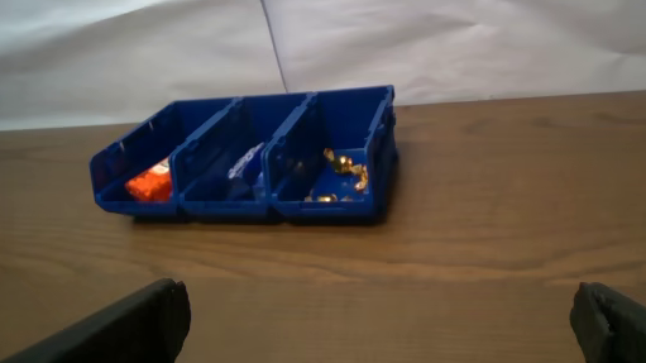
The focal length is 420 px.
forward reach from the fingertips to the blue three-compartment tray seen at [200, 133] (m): 0.313
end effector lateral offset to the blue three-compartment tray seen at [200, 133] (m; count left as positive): +0.198
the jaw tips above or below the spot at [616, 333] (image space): above
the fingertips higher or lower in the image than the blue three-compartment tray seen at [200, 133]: lower
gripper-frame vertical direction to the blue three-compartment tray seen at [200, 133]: down
